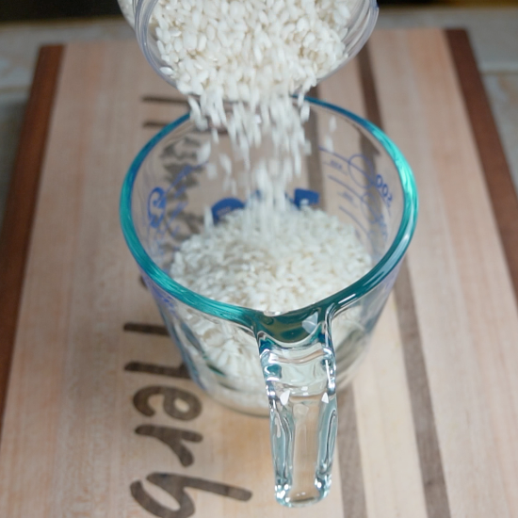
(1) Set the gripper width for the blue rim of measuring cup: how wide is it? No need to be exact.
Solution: 11 cm
